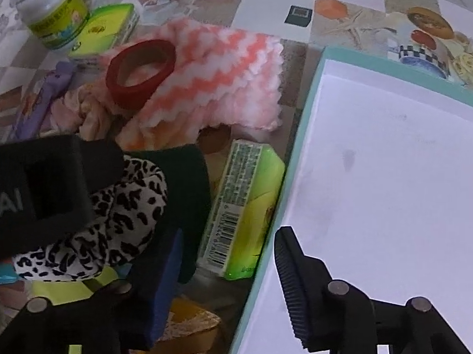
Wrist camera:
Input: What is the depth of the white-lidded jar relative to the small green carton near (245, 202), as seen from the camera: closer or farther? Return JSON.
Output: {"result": "farther"}
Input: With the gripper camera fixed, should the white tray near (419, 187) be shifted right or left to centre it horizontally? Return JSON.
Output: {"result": "left"}
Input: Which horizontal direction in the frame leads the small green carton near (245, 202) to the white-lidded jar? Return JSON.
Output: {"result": "left"}
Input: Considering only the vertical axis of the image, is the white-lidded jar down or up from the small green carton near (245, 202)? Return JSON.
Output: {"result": "up"}
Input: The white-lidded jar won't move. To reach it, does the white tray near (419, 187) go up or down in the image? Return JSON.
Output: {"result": "up"}
